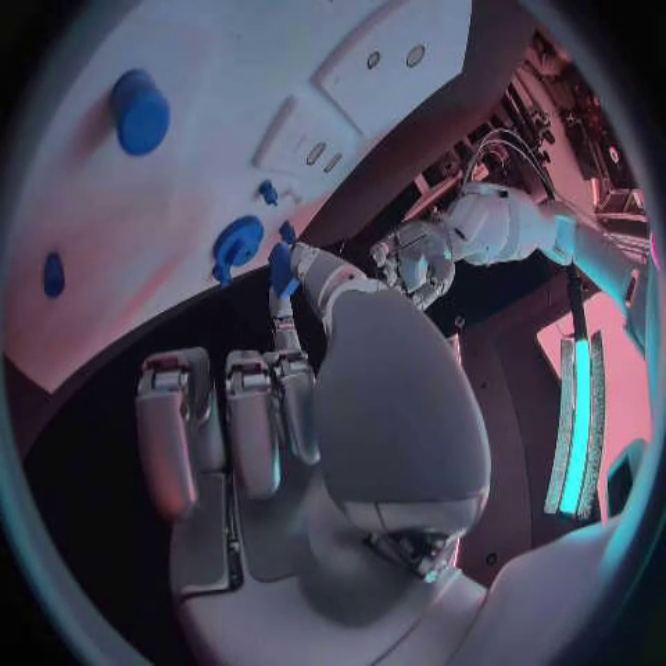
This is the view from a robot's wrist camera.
- If I drew a straight line from the surface at (207, 211) to the surface at (337, 124), how long would it be? Reply in plain English.
- In the real scene, the surface at (207, 211) and the surface at (337, 124) are separated by 12.8 cm, point to point.
- Let me know the depth of the surface at (386, 133). Reply in plain English.
- From the viewpoint of this photo, the surface at (386, 133) is 18.5 cm away.
- camera to the surface at (337, 124) distance pls
Reply in plain English.
- The surface at (337, 124) is at a depth of 12.8 cm.
- Tell me how far into the scene the surface at (311, 121) sits, measured from the camera. Reply in plain English.
- The distance from the camera to the surface at (311, 121) is 11.1 cm.
- How far does the surface at (468, 326) lie from the point of view of this shot? Reply in plain English.
- From the lens, the surface at (468, 326) is about 253.3 cm away.
- Could you check if the surface at (207, 211) is closer to the camera than 20 cm?
- Yes
- Distance of the surface at (261, 156) from the lens? Reply in plain English.
- Measured from the camera, the surface at (261, 156) is 11.5 cm away.
